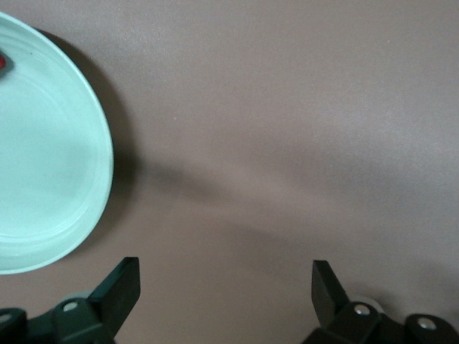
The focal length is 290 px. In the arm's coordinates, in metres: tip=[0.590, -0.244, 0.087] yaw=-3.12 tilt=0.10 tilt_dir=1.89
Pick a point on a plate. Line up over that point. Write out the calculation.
Plate: pixel (46, 170)
Spot straight below the gripper: (229, 218)
Offset right in the image ≈ -0.147 m
Offset up in the image ≈ 0.046 m
Image right, in the arm's axes = (cos(yaw), sin(yaw)) = (cos(-3.12), sin(-3.12)) = (-1.000, -0.022)
Image up, in the arm's axes = (-sin(yaw), cos(yaw)) = (0.022, -1.000)
Move = offset right × image right + offset up × image up = -0.147 × (-1.000, -0.022) + 0.046 × (0.022, -1.000) = (0.148, -0.043) m
New position = tip + move = (0.590, -0.244) + (0.148, -0.043) = (0.738, -0.287) m
Length of the move = √(0.148² + (-0.043)²) = 0.154 m
Lined up to begin with (within 0.02 m)? 0.154 ≥ 0.02, so no
